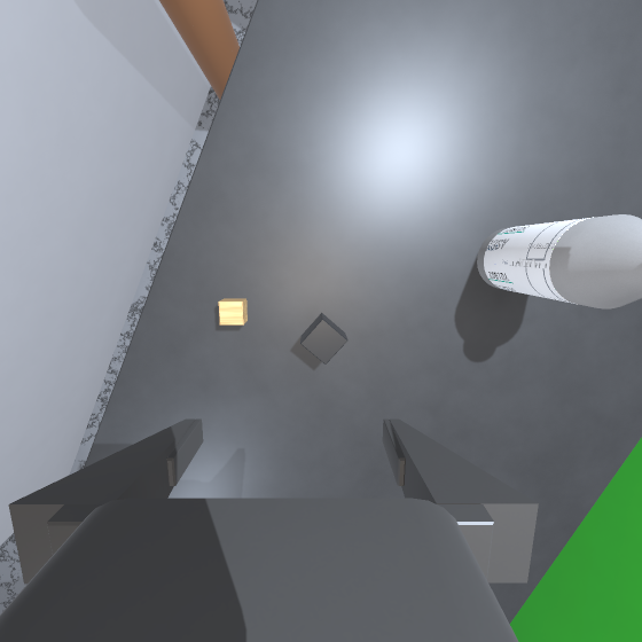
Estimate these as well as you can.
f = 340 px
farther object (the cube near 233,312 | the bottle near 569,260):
the cube
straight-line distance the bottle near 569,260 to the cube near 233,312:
29.3 cm
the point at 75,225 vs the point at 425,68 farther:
the point at 75,225
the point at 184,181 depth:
102.9 cm
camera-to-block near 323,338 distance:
35.1 cm
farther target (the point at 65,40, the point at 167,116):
the point at 167,116
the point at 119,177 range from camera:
76.3 cm
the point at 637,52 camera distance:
33.7 cm
